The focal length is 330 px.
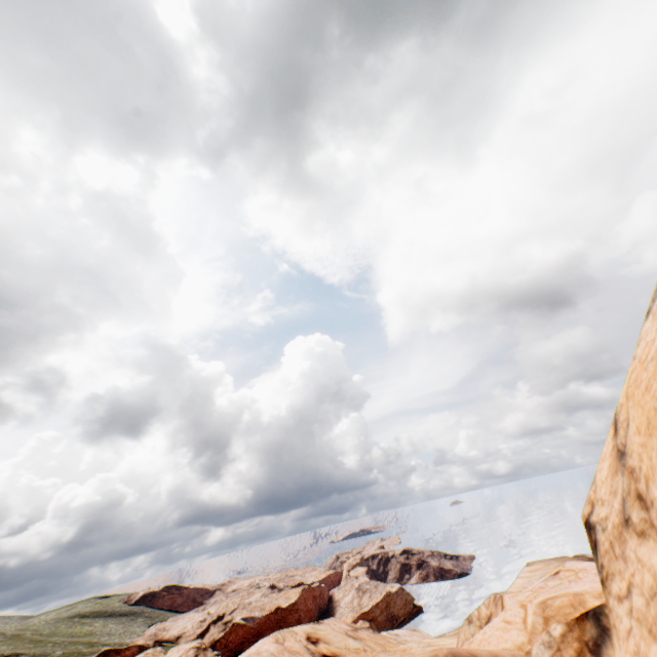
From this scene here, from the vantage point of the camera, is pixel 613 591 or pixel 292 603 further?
pixel 292 603

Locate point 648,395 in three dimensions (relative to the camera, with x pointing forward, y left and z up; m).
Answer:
(4.00, -3.90, -0.82)

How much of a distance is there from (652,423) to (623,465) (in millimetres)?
1488

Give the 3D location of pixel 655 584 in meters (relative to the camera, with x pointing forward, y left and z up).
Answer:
(3.80, -3.78, -2.96)

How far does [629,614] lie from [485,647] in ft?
23.0

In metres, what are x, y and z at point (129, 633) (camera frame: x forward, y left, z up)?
(76.25, 46.11, -70.89)

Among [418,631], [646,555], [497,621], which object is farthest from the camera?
[418,631]

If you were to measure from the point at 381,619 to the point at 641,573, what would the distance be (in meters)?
97.0

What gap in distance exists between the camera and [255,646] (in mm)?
15789

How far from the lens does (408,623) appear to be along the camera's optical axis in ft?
260

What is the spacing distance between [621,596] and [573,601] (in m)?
5.63

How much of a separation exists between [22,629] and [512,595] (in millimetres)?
110815

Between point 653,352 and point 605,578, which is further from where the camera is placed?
point 605,578

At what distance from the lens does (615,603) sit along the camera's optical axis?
15.0 ft

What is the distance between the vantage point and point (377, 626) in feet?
246

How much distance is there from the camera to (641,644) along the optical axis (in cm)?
390

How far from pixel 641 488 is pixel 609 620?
6.80 feet

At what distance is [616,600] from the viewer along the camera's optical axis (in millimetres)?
4559

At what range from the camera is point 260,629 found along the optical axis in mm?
71625

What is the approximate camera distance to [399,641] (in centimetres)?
1925

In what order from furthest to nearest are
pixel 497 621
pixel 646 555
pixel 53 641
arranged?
1. pixel 53 641
2. pixel 497 621
3. pixel 646 555

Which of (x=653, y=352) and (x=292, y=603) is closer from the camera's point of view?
(x=653, y=352)

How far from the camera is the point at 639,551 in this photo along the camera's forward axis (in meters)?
4.20
